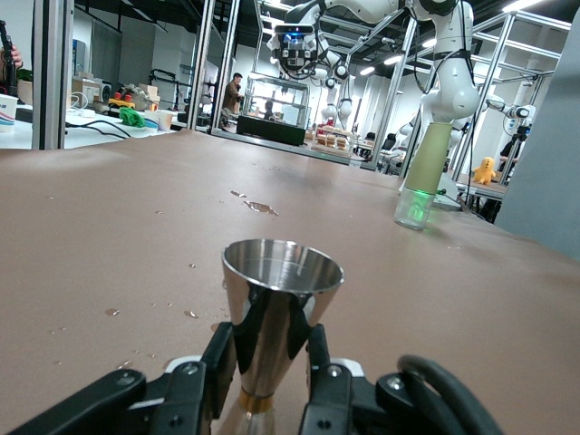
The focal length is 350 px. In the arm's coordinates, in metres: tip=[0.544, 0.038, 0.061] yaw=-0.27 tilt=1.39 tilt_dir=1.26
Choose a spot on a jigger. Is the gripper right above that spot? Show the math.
Jigger: pixel (281, 313)
Going straight down, the gripper lands at: (270, 354)
Error right in the image ≈ -0.001 m
Error up in the image ≈ -0.034 m (measured in the arm's xy plane; from this camera angle, the point appears above the landing spot)
Image right, in the arm's axes = (cos(yaw), sin(yaw)) = (cos(-0.27), sin(-0.27)) = (0.964, -0.267)
Image up, in the arm's axes = (-sin(yaw), cos(yaw)) = (0.267, 0.964)
Move = error right × image right + error up × image up = -0.001 × (0.964, -0.267) + (-0.034) × (0.267, 0.964) = (-0.010, -0.033) m
Target = tip + move = (0.544, 0.038) + (-0.010, -0.033) = (0.534, 0.005) m
Length of the move = √((-0.010)² + (-0.033)²) = 0.034 m
Lined up (within 0.02 m)? 0.034 ≥ 0.02, so no
